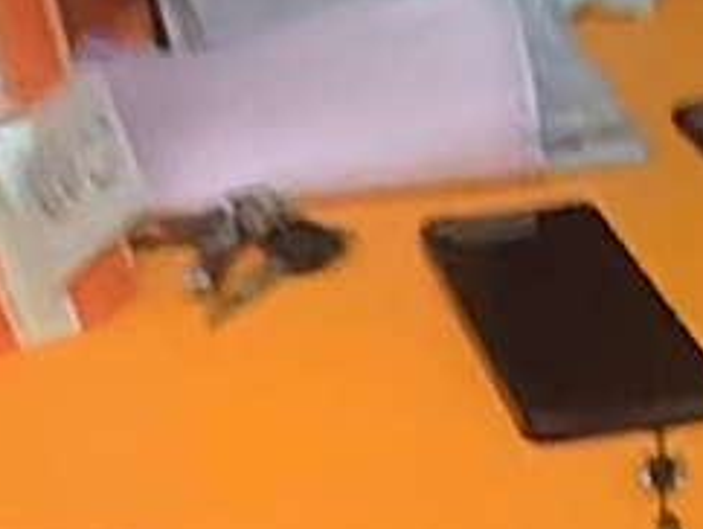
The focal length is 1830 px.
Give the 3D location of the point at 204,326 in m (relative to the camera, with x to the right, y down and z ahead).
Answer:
(-0.057, 0.024, 0.710)

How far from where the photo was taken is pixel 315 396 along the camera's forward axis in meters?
0.67

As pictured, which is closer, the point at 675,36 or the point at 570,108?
the point at 570,108

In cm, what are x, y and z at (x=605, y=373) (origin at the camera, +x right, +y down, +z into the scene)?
(9.9, 4.3, 71.4)

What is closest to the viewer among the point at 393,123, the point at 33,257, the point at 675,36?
the point at 33,257

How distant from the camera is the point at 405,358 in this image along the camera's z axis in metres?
0.68

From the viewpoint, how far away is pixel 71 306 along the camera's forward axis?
704 mm

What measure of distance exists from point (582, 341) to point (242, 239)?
0.480ft

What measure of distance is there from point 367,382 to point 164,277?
0.11 meters

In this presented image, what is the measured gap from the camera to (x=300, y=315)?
0.71 metres

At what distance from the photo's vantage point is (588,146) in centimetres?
81.8

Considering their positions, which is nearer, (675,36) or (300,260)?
(300,260)

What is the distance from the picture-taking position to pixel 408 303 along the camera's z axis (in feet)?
2.33

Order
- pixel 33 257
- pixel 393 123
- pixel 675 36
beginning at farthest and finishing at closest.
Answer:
pixel 675 36, pixel 393 123, pixel 33 257

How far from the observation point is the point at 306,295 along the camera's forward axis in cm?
72.2

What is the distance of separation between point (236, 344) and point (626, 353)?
0.493ft

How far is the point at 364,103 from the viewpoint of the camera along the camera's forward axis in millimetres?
833

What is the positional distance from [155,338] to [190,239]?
71 mm

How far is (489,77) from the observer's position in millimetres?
809

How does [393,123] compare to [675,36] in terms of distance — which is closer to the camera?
[393,123]

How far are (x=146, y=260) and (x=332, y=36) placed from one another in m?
0.15

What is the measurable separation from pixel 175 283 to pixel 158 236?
0.04 metres

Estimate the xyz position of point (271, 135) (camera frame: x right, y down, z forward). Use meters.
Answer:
(-0.037, -0.059, 0.846)
